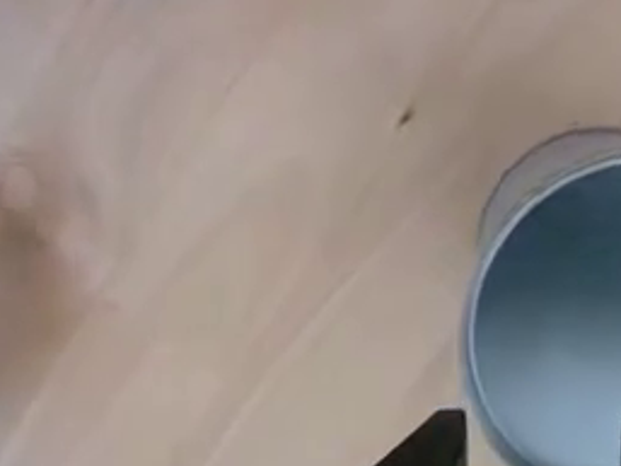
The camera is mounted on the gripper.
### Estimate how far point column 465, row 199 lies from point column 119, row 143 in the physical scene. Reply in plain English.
Taking depth into account, point column 119, row 143 and point column 465, row 199 are 103 mm apart.

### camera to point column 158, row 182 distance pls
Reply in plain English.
The estimated depth of point column 158, row 182 from the camera is 249 mm.

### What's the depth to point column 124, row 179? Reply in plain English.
The photo places point column 124, row 179 at a depth of 251 mm.

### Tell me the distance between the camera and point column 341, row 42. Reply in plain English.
The camera sees point column 341, row 42 at a depth of 230 mm.

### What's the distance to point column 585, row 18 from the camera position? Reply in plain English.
The camera's distance to point column 585, row 18 comes out to 214 mm.

